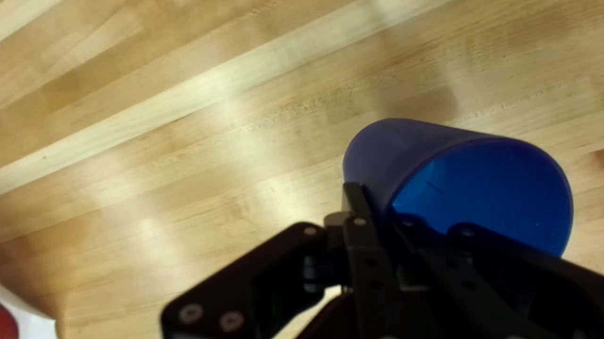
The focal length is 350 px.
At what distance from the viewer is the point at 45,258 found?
404mm

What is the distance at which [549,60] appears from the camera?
0.760 ft

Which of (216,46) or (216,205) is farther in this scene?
(216,205)

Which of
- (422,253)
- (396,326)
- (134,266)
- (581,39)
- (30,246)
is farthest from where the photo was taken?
(30,246)

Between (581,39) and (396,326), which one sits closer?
(396,326)

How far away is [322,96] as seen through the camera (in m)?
0.28

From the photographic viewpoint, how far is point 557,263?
0.10 m

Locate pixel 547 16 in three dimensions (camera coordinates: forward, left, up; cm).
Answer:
(22.4, -15.8, 10.0)

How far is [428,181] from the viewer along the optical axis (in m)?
0.23

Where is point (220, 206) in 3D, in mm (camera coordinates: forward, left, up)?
(330, 78, -35)

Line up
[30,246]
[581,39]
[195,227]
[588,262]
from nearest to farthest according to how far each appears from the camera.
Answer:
[581,39], [588,262], [195,227], [30,246]

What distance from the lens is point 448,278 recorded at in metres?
0.09

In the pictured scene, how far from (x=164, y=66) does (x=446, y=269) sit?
11.17 inches

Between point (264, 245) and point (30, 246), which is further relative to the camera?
point (30, 246)

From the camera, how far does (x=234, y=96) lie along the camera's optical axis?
293 millimetres

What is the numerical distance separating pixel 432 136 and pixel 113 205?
33.0cm

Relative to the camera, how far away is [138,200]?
349 mm

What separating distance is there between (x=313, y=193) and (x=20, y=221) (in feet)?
1.14

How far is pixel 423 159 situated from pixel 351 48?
15.2 centimetres

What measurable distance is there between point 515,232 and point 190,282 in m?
0.31

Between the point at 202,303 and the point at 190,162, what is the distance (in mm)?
253

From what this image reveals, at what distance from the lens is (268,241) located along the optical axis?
0.11 metres

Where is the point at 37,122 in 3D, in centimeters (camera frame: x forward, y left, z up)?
(34.7, 26.4, 4.8)
